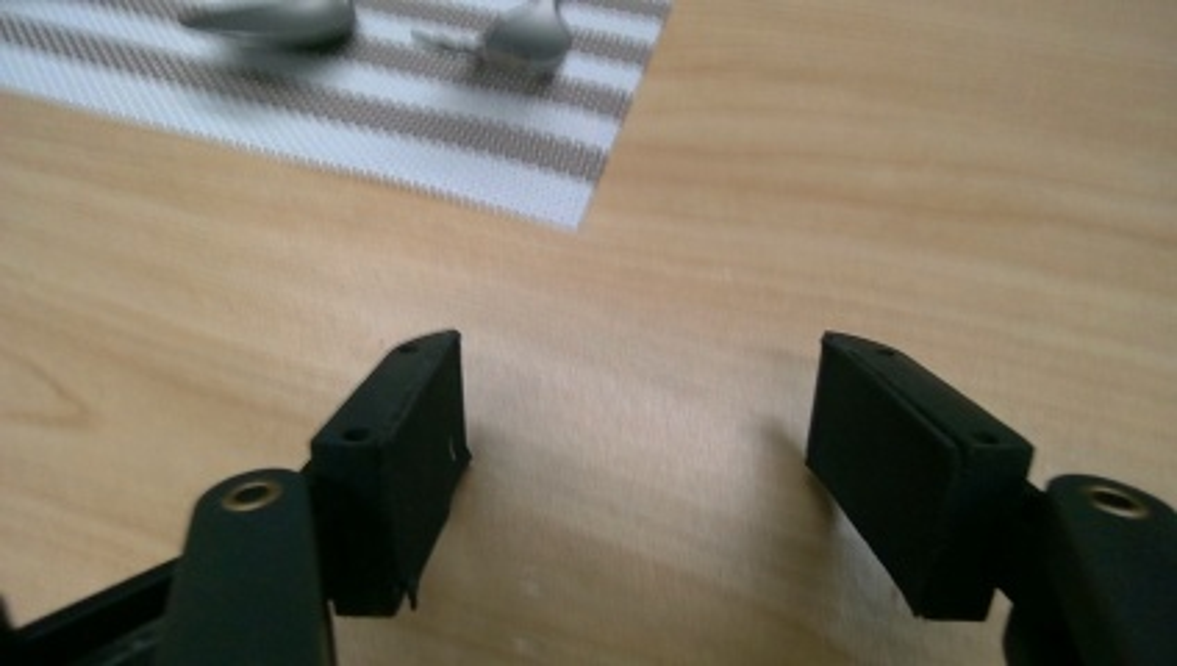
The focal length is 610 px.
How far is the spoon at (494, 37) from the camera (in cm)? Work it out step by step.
Real size ≈ 4.4 cm
Edges: (415, 37), (570, 37)
Size in the image = 570 − 415 = 155 px
Depth = focal length × real size / size in the image = 610 × 4.4 / 155 = 17.3 cm
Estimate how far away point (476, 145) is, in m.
0.15
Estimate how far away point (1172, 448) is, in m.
0.11
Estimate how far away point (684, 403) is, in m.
0.11
